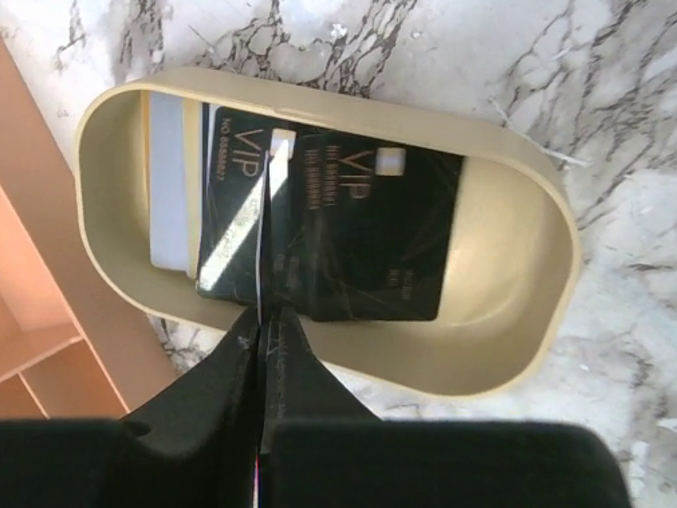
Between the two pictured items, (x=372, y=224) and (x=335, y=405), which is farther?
(x=372, y=224)

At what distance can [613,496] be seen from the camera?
0.033 meters

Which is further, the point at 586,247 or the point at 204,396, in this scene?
the point at 586,247

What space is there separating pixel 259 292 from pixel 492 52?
0.127m

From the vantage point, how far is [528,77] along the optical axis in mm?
209

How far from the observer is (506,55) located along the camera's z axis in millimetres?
207

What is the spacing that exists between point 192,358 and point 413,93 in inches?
7.42

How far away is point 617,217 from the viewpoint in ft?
0.738

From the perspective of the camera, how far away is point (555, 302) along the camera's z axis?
7.84 inches

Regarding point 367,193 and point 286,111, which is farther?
point 367,193

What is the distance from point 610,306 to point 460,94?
10.6 cm

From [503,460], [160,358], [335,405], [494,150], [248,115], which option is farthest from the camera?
[160,358]

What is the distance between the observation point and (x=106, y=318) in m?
0.282

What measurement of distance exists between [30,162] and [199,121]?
0.094 meters

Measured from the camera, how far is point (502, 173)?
227 mm

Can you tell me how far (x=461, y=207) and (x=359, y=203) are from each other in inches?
1.66

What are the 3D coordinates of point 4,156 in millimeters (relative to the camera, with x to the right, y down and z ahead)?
(-147, -43, 244)

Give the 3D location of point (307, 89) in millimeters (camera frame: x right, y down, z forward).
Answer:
(-12, -62, 218)

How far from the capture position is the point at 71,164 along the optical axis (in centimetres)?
27.7

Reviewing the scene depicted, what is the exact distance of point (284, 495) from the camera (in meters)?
0.031

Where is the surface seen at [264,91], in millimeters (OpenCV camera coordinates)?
(-27, -58, 207)

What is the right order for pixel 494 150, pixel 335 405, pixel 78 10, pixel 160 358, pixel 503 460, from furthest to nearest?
pixel 160 358
pixel 78 10
pixel 494 150
pixel 335 405
pixel 503 460

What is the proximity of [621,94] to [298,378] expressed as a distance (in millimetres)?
169
